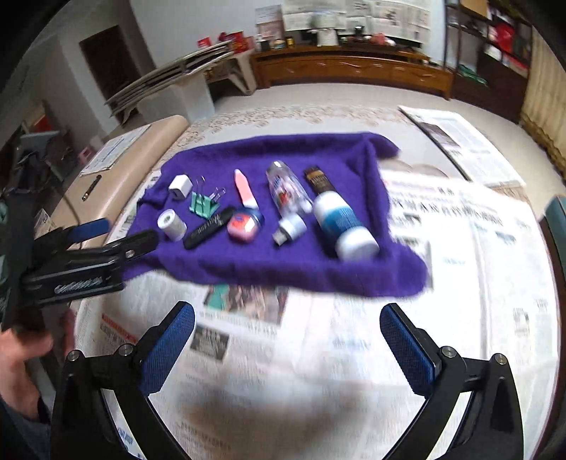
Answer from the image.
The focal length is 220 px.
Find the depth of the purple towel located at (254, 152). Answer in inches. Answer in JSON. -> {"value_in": 12.6}
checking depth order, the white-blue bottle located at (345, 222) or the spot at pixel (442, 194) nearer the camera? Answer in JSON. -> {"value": "white-blue bottle located at (345, 222)"}
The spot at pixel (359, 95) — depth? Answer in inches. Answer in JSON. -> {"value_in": 52.9}
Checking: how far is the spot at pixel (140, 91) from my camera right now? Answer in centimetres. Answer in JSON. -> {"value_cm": 93.1}
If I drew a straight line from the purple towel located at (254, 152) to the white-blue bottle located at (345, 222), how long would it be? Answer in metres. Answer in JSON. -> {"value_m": 0.209}
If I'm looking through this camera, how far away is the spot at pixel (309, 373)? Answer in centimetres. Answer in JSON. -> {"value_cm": 16.5}
